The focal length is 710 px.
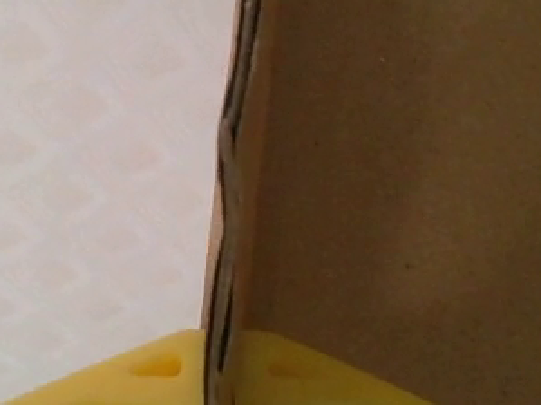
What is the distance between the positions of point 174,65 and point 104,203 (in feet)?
0.328

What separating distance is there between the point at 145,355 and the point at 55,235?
14.29 inches

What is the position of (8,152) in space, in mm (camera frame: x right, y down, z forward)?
(-144, -27, 379)

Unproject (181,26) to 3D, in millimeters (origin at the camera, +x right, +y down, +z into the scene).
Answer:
(-46, -91, 358)

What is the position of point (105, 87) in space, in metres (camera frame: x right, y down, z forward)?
(-0.088, -0.061, 0.369)

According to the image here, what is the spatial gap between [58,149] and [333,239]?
291 millimetres

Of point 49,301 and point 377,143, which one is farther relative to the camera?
point 49,301

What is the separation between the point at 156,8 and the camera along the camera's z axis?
0.348m

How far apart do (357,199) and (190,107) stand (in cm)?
27.6

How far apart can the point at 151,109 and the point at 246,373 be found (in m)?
0.321

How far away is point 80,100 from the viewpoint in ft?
1.214

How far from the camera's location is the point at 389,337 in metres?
0.132

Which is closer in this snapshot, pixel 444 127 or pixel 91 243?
pixel 444 127

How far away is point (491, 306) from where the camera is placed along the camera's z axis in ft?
0.447

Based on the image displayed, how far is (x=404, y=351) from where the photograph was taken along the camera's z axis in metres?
0.133

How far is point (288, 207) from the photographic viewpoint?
127mm

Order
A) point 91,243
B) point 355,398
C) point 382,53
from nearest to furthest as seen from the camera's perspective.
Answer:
point 355,398, point 382,53, point 91,243

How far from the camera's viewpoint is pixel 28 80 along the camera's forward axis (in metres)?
0.355

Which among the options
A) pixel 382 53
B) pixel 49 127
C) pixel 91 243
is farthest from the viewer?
pixel 91 243

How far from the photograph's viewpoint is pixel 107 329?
0.495 metres

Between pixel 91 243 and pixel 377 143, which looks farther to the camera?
pixel 91 243

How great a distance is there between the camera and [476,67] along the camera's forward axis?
0.125 metres
